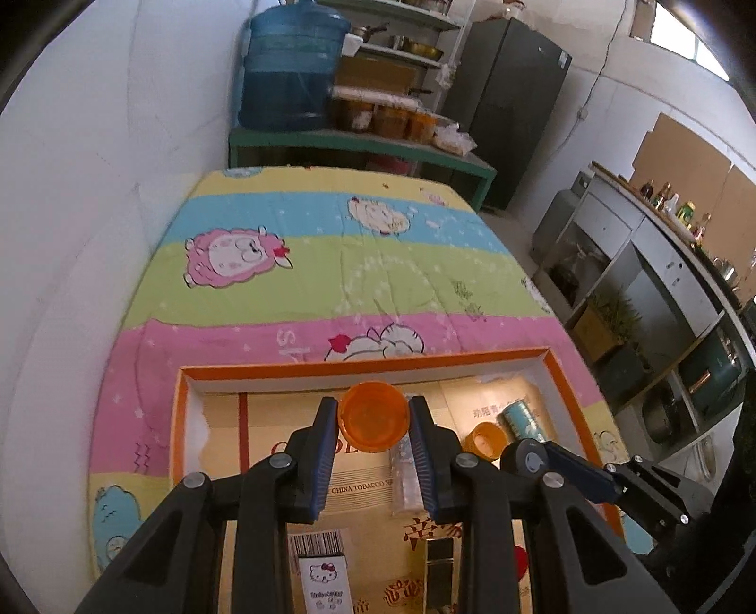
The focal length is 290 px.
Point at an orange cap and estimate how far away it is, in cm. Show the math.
Location: (374, 416)
Endpoints: (373, 381), (373, 453)
Size in the image = 453 - 381 = 72 px
Actual size ~ 3.1 cm
Depth = focal length * actual size / size in the image = 290 * 3.1 / 72 = 12.5 cm
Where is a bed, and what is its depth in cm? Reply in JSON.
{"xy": [331, 263], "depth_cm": 29.3}
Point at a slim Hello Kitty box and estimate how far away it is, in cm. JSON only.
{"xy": [324, 574], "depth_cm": 10.9}
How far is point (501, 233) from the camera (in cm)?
173.7
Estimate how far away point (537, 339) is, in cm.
29.6
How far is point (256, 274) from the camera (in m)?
0.260
